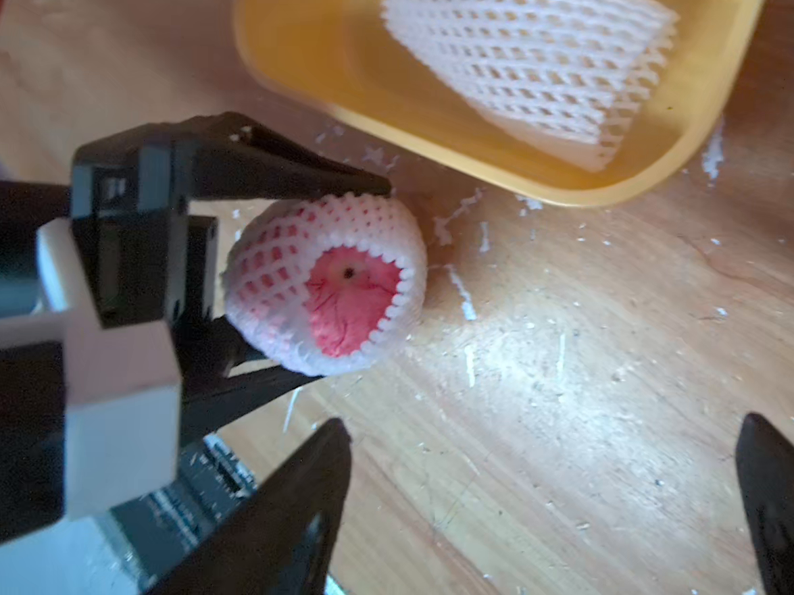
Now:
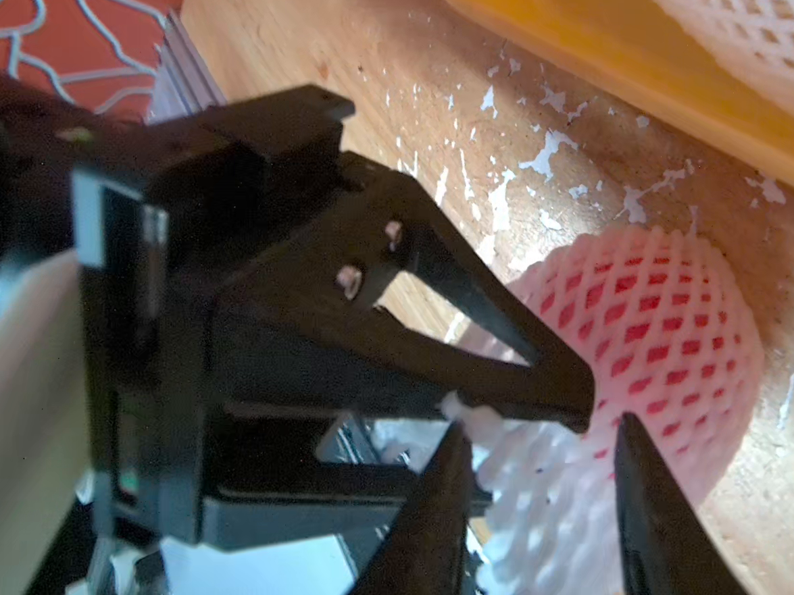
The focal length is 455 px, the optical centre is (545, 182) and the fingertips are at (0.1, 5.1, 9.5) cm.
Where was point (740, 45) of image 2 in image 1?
[481, 99]
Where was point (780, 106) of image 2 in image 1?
[519, 138]
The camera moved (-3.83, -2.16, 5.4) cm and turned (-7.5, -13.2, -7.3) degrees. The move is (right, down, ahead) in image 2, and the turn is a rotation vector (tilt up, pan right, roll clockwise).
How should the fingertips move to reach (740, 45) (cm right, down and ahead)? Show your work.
In image 1: (481, 99)
Lens distortion: small
With the camera's turn undone = (481, 99) rotated by (7.5, 13.2, 7.3) degrees = (601, 35)
Shift in x = 601 - 740 = -139 px
Pixels from centre = 601 - 545 = 56 px
Depth = (focal length × move right - pixels from centre × move ahead) / shift = (455 × (-3.83) - 56 × 5.4) / (-139) = (-1742.65 - 302.4) / (-139) = -2045.05 / (-139) = 14.7 cm
Right of the camera ≈ 6.3 cm
Down from the camera ≈ -4.1 cm
From the fingertips = (right, down, depth) - fingertips = (6.3, -4.1, 14.7) - (0.1, 5.1, 9.5) = (6.2, -9.2, 5.2) cm
Would closing now pinch that exact spot? no
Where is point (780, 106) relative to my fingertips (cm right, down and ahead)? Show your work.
In image 1: (519, 138)
Lens distortion: small
With the camera's turn undone = (519, 138) rotated by (7.5, 13.2, 7.3) degrees = (635, 79)
Shift in x = 635 - 780 = -145 px
Pixels from centre = 635 - 545 = 90 px
Depth = (focal length × move right - pixels from centre × move ahead) / shift = (455 × (-3.83) - 90 × 5.4) / (-145) = (-1742.65 - 486) / (-145) = -2228.65 / (-145) = 15.4 cm
Right of the camera ≈ 8.0 cm
Down from the camera ≈ -2.4 cm
From the fingertips = (right, down, depth) - fingertips = (8.0, -2.4, 15.4) - (0.1, 5.1, 9.5) = (7.9, -7.5, 5.9) cm
Would closing now pinch that exact spot? no
